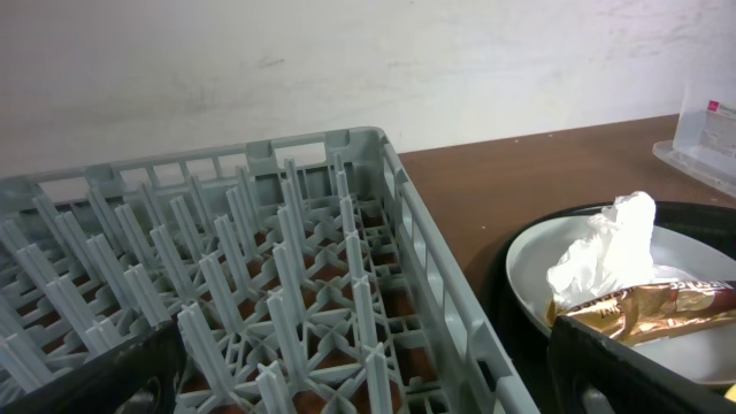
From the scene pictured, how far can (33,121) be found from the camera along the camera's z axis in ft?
1.775

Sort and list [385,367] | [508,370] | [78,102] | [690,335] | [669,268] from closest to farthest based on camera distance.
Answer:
[508,370] → [385,367] → [690,335] → [669,268] → [78,102]

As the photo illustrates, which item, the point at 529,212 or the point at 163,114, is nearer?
the point at 529,212

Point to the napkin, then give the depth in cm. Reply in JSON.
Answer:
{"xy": [604, 248], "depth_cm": 27.9}

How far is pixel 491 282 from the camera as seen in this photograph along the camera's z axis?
345mm

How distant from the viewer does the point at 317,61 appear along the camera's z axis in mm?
550

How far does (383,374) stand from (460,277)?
0.075m

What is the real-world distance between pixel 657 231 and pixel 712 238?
0.069 meters

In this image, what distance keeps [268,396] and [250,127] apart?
45.6 centimetres

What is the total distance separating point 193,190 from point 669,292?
474mm

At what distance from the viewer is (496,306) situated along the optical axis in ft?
1.039

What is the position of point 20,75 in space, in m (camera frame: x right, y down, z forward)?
(-0.482, -0.182, 0.512)

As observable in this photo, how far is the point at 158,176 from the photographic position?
49.7 centimetres

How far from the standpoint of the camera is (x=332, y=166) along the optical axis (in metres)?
0.470

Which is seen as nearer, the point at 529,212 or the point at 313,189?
the point at 529,212

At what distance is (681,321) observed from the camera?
0.879 ft

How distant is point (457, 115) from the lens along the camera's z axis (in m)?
0.619

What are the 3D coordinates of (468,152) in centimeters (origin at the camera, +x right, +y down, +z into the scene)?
(16.3, -9.0, 61.1)
